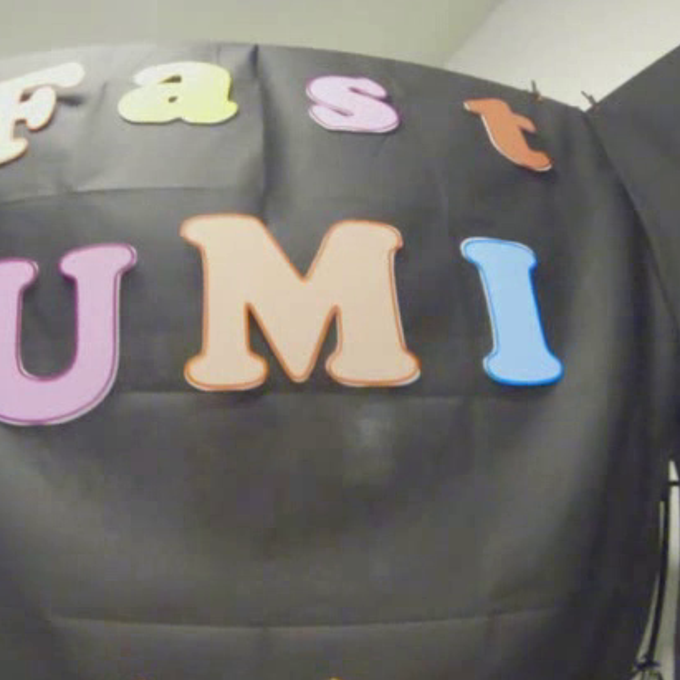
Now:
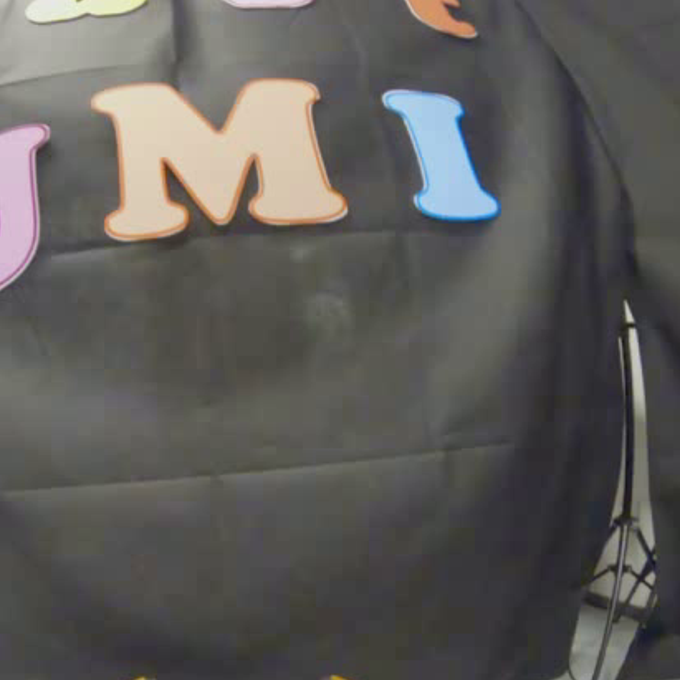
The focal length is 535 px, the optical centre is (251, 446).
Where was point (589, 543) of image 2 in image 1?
out of view
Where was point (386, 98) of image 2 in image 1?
[464, 246]
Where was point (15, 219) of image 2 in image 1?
[94, 346]
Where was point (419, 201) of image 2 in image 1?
[488, 364]
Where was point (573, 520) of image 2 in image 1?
[599, 670]
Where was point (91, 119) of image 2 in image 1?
[179, 248]
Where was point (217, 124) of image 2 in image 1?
[302, 269]
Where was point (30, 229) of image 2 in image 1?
[109, 360]
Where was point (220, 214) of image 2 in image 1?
[299, 370]
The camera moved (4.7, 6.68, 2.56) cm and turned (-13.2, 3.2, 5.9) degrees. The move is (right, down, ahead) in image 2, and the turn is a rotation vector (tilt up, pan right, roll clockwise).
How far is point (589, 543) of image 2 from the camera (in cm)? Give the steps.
Match in image 1: out of view, so can't triangulate
Depth ≈ 84.7 cm
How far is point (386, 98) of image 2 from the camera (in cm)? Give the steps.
Match in image 1: (464, 246)
Lens distortion: too large to triangulate
Depth ≈ 67.5 cm
